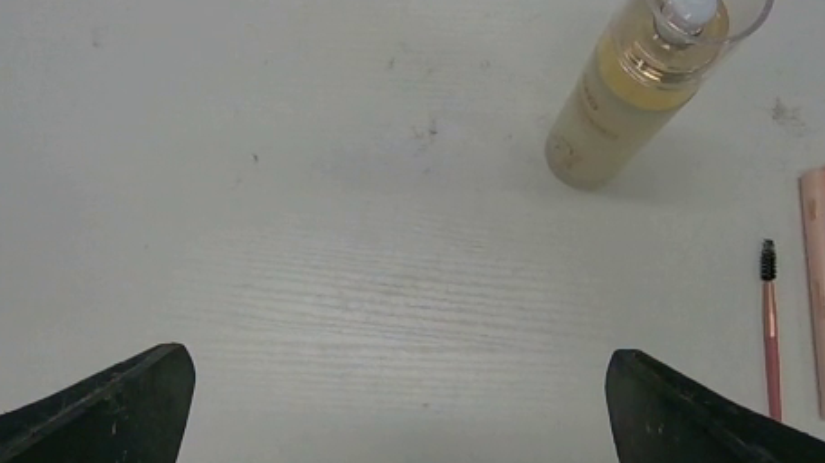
Question: Suppose the pale pink tube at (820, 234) gets bumped leftward in the photo. Does that move it toward the centre?
Answer: yes

Question: Judged from the camera's view, is the sentence 'the pale pink tube is not on the gripper's right' false or true?
Answer: false

